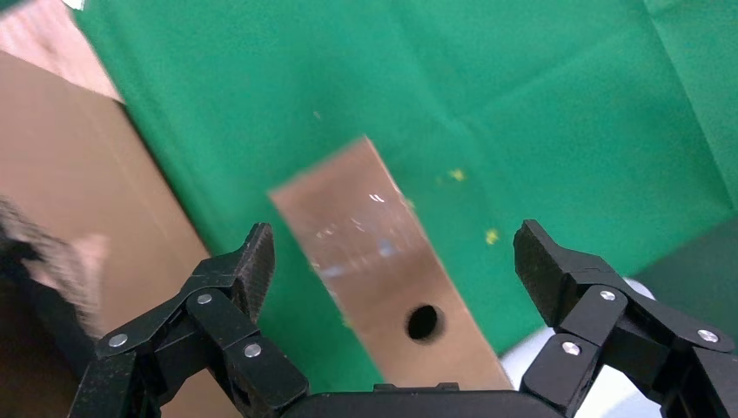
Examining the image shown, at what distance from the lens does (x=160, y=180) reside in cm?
37.6

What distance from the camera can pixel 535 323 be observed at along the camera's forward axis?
46.8 cm

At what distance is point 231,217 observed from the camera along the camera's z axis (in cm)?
40.1

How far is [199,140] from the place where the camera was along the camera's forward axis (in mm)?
389

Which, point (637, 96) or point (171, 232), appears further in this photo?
point (637, 96)

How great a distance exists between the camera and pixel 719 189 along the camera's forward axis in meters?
0.473

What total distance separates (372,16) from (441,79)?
9.9cm

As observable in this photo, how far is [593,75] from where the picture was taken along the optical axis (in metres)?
0.438

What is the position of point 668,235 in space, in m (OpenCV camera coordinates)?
(0.378, 0.028, 0.475)

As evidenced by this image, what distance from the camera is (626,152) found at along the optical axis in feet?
1.485

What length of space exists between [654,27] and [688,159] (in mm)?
165

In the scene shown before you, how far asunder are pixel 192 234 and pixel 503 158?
0.349 metres

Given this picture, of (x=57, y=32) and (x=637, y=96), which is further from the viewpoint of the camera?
(x=637, y=96)

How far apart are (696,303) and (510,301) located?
10.74 inches

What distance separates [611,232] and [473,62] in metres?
0.267

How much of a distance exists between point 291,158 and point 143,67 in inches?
6.61

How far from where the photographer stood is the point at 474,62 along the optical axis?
0.420m

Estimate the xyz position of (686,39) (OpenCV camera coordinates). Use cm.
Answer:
(37.6, -20.7, 44.7)

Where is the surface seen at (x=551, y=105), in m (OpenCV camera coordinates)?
(0.210, -0.125, 0.435)

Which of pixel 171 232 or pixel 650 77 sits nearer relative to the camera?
pixel 171 232

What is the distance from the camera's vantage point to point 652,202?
0.464 m
